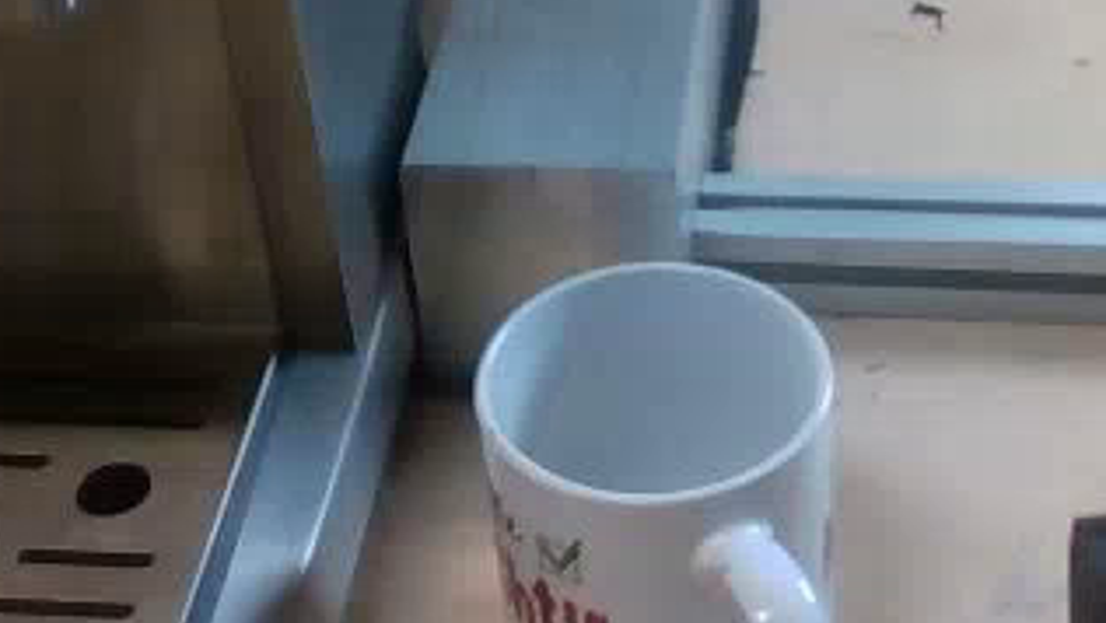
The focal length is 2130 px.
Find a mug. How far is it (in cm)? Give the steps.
Pixel: (656, 393)
Edges: (498, 555), (830, 539)
Apparent span = sqrt((830 - 498)**2 + (555 - 539)**2) = 332 px
Real span ~ 7.6 cm
Distance = focal length * real span / apparent span = 2130 * 7.6 / 332 = 48.8 cm
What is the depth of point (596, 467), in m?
0.55
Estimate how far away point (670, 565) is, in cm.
46.5
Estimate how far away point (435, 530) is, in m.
0.58
